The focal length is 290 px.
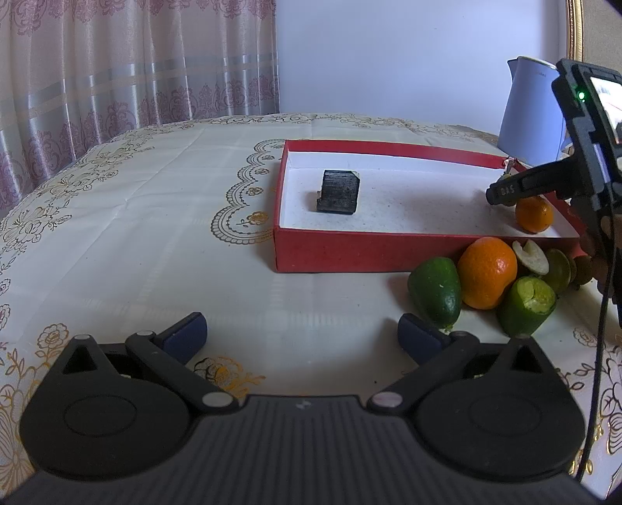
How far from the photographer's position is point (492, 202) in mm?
227

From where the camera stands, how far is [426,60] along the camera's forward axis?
0.885 meters

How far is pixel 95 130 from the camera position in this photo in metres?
0.624

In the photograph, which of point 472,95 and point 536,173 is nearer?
point 536,173

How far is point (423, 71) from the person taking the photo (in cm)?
91.8

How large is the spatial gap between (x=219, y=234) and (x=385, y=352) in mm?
154

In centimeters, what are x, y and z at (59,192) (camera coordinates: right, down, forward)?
(-36.3, -8.1, 31.1)

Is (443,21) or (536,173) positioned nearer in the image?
(536,173)

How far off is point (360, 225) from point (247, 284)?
104mm

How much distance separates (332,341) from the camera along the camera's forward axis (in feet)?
0.472

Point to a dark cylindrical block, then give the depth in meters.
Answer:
(337,193), 0.226 meters

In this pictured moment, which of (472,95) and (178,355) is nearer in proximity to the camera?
(178,355)

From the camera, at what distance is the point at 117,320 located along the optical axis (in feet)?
0.485

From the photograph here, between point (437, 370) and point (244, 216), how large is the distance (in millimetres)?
206

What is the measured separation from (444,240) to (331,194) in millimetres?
98

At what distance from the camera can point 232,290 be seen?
0.572ft

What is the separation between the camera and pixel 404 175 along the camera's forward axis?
1.040 ft

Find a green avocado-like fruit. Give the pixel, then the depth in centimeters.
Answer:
(435, 291), 14.4 centimeters

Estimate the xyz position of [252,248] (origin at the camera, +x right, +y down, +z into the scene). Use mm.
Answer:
(-37, 1, 210)

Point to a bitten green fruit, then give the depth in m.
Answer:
(527, 307), 0.125 m
